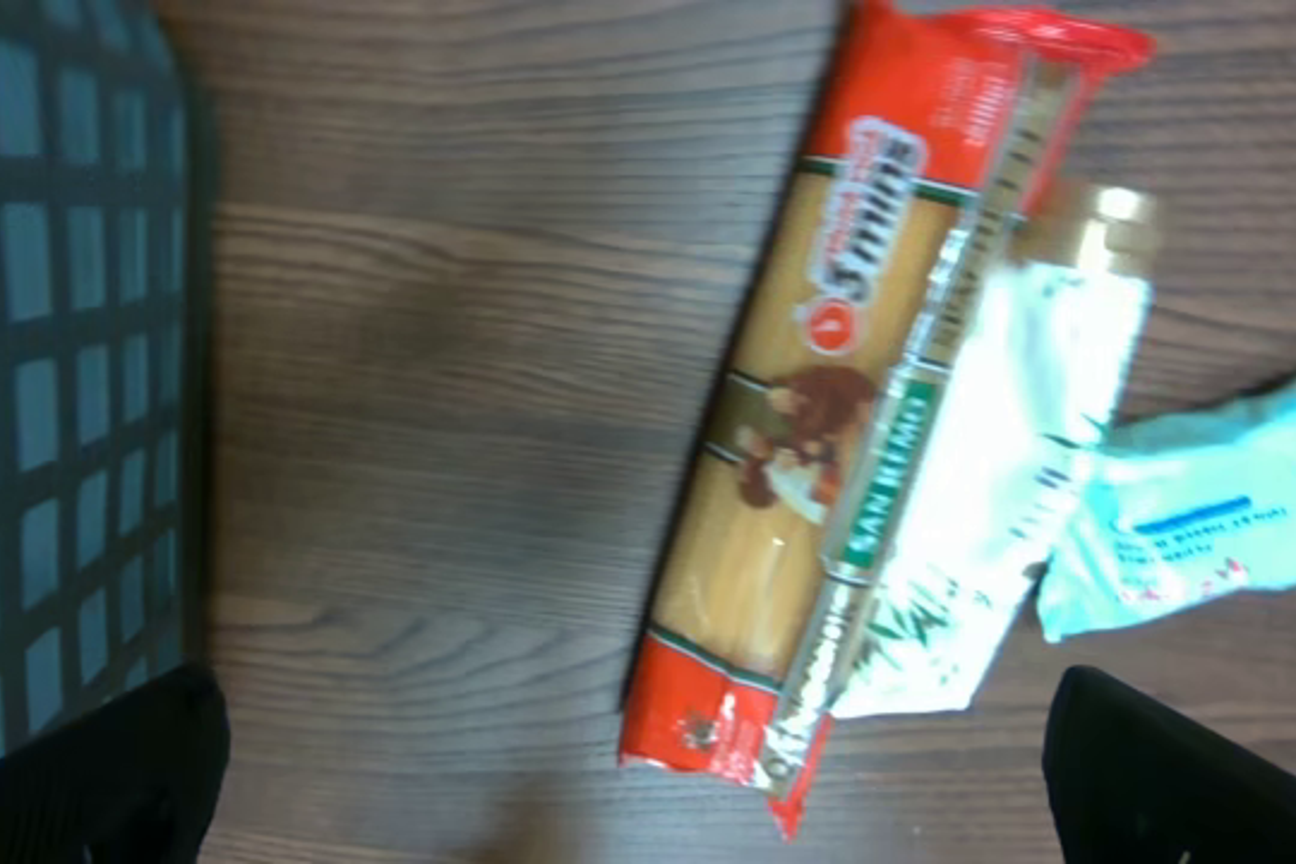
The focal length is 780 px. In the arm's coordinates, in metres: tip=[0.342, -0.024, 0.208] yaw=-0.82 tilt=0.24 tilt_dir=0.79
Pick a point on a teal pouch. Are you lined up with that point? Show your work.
Teal pouch: at (1213, 514)
Where the gripper would land: (626, 401)
Error right in the picture ≈ 0.216 m
Error up in the picture ≈ -0.035 m
Picture right, in the arm's axes = (cos(yaw), sin(yaw)) = (cos(-0.82), sin(-0.82)) = (0.682, -0.731)
Picture up, in the arm's axes = (-sin(yaw), cos(yaw)) = (0.731, 0.682)
Move = error right · picture right + error up · picture up = 0.216 · (0.682, -0.731) + (-0.035) · (0.731, 0.682) = (0.122, -0.182) m
Target = tip + move = (0.342, -0.024) + (0.122, -0.182) = (0.464, -0.206) m
Distance to move = √(0.122² + (-0.182)²) = 0.219 m
Lined up (within 0.02 m)? 0.219 ≥ 0.02, so no
